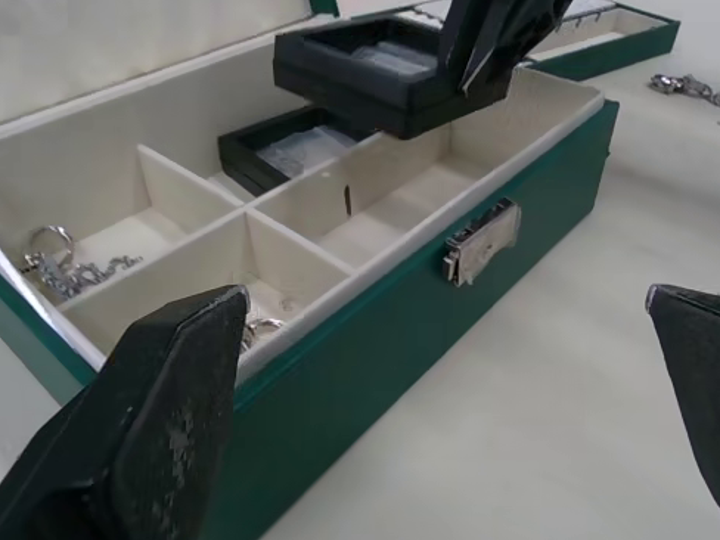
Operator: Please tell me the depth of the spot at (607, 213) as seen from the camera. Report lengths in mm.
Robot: 277 millimetres
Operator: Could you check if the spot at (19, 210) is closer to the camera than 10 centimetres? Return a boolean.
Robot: false
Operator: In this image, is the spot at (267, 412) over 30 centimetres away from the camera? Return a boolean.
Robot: false
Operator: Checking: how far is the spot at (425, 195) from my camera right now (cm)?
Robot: 28.8 centimetres
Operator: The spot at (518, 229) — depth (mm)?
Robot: 217 millimetres
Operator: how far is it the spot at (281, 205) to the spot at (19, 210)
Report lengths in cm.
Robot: 10.6 centimetres
